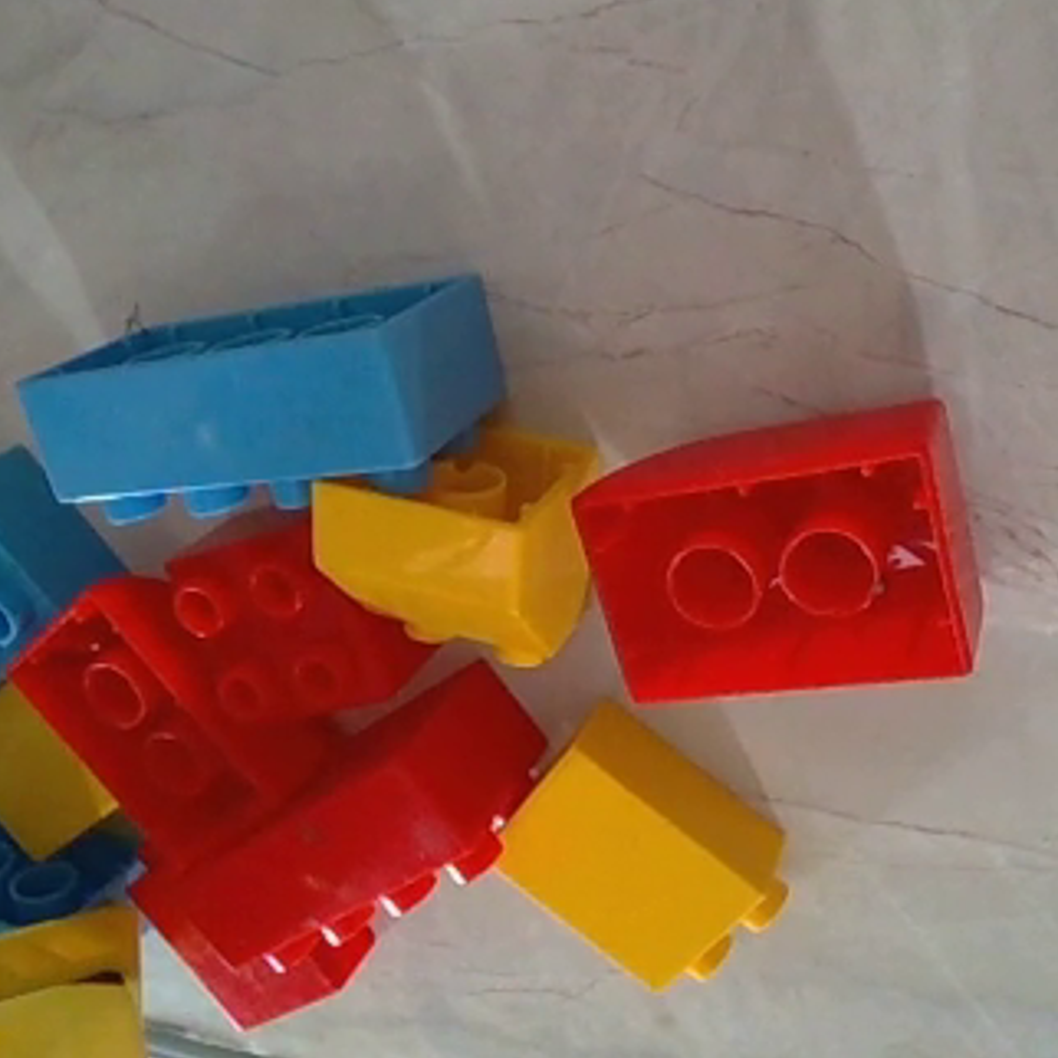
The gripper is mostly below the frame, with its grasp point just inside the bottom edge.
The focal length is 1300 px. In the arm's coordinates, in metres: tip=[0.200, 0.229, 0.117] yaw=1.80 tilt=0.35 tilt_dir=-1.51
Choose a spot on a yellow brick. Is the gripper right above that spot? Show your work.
Yellow brick: at (642, 836)
Going straight down, the gripper lands at: (824, 584)
Error right in the image ≈ -0.027 m
Error up in the image ≈ -0.051 m
Image right, in the arm's axes = (cos(yaw), sin(yaw)) = (cos(1.80), sin(1.80)) = (-0.227, 0.974)
Image up, in the arm's axes = (-sin(yaw), cos(yaw)) = (-0.974, -0.227)
Move = error right · image right + error up · image up = -0.027 · (-0.227, 0.974) + (-0.051) · (-0.974, -0.227) = (0.056, -0.015) m
Target = tip + move = (0.200, 0.229) + (0.056, -0.015) = (0.256, 0.214) m
Length of the move = √(0.056² + (-0.015)²) = 0.058 m
Lined up (within 0.02 m)? 0.058 ≥ 0.02, so no
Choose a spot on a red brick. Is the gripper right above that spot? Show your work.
Red brick: at (790, 553)
Going straight down, the gripper lands at: (824, 584)
Error right in the image ≈ -0.004 m
Error up in the image ≈ 0.004 m
Image right, in the arm's axes = (cos(yaw), sin(yaw)) = (cos(1.80), sin(1.80)) = (-0.227, 0.974)
Image up, in the arm's axes = (-sin(yaw), cos(yaw)) = (-0.974, -0.227)
Move = error right · image right + error up · image up = -0.004 · (-0.227, 0.974) + 0.004 · (-0.974, -0.227) = (-0.003, -0.005) m
Target = tip + move = (0.200, 0.229) + (-0.003, -0.005) = (0.197, 0.224) m
Length of the move = √((-0.003)² + (-0.005)²) = 0.006 m
Lined up (within 0.02 m)? 0.006 < 0.02, so yes
